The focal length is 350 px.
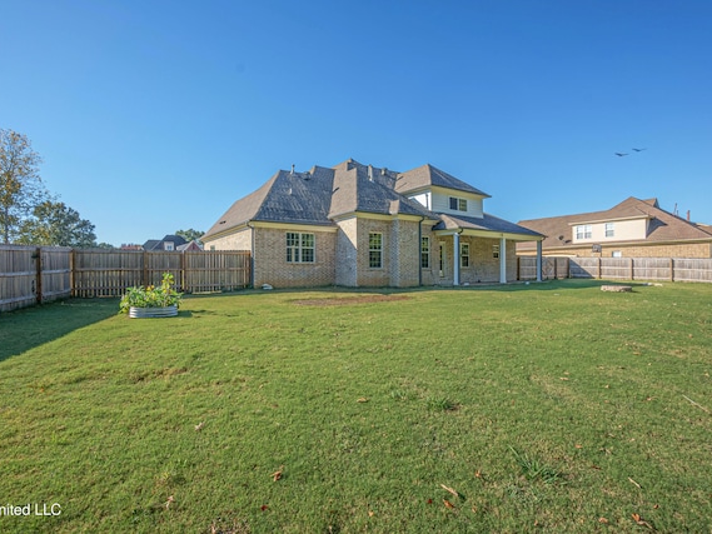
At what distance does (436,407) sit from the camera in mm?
3605

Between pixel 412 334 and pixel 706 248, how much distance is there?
32090 mm

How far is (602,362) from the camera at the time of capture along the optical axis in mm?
5216

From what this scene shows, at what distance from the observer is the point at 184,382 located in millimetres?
4162

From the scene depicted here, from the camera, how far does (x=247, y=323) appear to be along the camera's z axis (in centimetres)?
769

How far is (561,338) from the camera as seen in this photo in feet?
21.6

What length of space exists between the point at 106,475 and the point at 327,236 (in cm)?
1659

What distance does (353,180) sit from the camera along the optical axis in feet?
66.7

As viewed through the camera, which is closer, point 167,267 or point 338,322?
point 338,322

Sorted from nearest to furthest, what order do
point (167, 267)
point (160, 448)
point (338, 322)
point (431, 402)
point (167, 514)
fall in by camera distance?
1. point (167, 514)
2. point (160, 448)
3. point (431, 402)
4. point (338, 322)
5. point (167, 267)

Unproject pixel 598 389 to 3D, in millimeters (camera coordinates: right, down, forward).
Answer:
(2855, 1443, 4198)

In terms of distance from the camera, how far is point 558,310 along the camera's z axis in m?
9.89

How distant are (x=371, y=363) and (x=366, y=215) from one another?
13.3 metres

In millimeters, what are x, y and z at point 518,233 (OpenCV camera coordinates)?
(10306, -2148, 22558)

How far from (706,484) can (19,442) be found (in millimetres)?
5187

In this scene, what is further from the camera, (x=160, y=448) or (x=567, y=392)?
(x=567, y=392)

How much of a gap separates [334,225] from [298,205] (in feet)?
7.52

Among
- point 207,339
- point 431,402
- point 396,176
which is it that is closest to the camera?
point 431,402

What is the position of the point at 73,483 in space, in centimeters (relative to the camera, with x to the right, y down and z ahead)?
(-191, 146, 236)

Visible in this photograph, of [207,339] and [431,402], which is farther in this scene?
[207,339]

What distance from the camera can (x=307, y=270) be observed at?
18.1 m

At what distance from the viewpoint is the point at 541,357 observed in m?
5.37

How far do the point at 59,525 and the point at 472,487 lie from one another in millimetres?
2570
